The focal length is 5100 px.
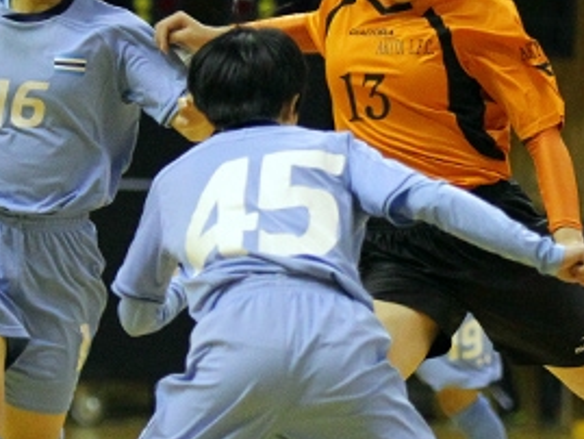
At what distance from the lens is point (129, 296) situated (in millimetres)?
10041

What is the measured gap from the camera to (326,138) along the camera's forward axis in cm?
981

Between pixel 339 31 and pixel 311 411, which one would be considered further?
pixel 339 31

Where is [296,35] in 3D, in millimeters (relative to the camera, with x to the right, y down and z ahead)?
(12, -487, 13542)

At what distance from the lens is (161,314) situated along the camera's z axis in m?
10.2

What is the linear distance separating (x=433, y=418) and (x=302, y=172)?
26.0 m

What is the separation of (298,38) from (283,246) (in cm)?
398

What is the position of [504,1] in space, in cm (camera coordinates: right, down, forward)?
(55, -57, 1323)

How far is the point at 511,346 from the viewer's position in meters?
13.5

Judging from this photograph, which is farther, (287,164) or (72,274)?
(72,274)

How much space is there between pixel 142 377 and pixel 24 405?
67.8 feet

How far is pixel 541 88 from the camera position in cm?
1308

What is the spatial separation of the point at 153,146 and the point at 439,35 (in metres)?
20.5

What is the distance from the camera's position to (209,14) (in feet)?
107

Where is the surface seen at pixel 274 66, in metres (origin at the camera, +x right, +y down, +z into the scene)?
(-0.03, -0.30, 9.92)

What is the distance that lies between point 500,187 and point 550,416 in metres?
22.8

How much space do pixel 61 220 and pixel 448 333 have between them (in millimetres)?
1220

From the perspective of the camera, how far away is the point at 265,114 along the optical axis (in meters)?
9.98

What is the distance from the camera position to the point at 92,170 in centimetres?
1268

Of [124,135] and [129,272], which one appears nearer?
[129,272]

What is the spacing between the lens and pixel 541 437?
34.0m
